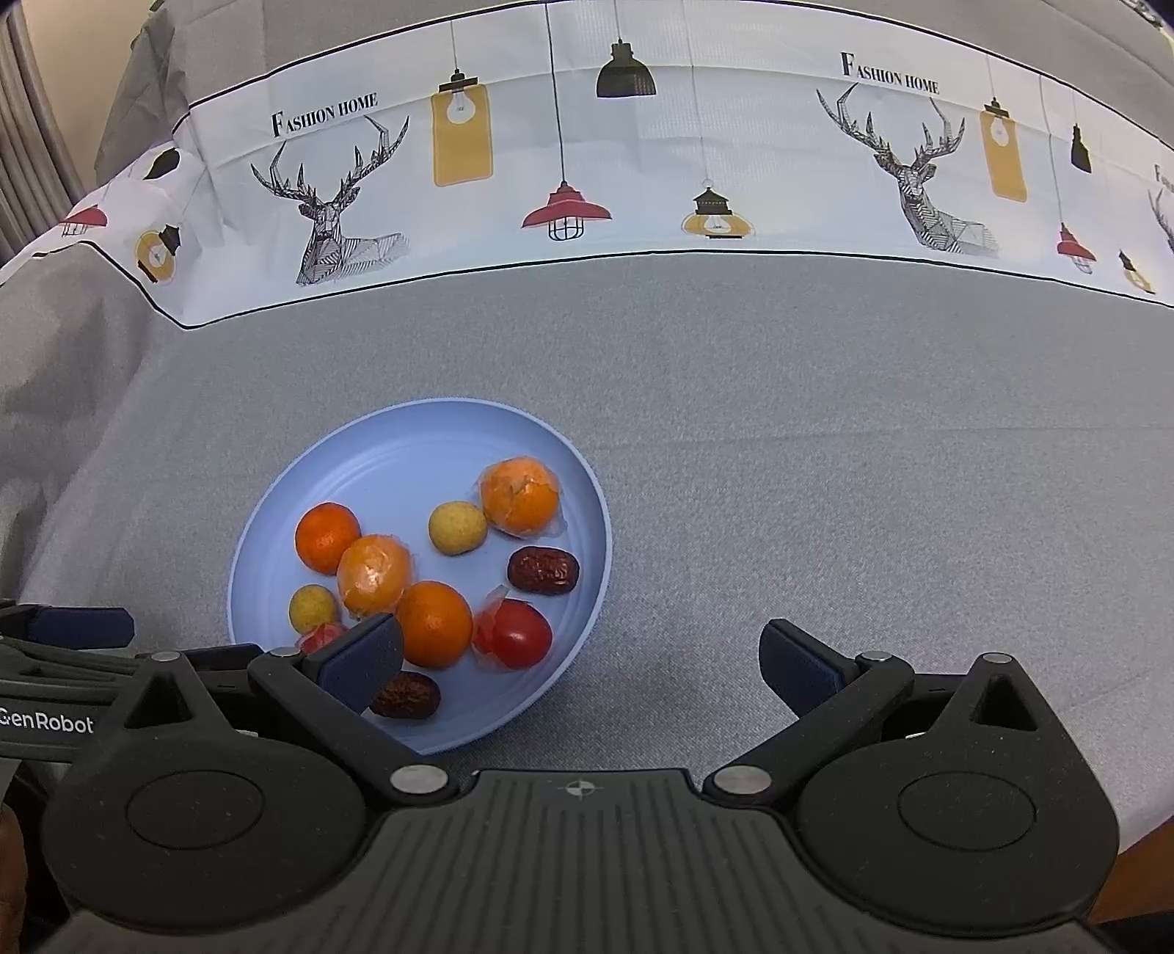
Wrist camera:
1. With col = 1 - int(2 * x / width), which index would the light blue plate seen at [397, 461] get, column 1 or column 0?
column 1
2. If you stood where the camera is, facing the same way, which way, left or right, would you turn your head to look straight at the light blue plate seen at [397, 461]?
left
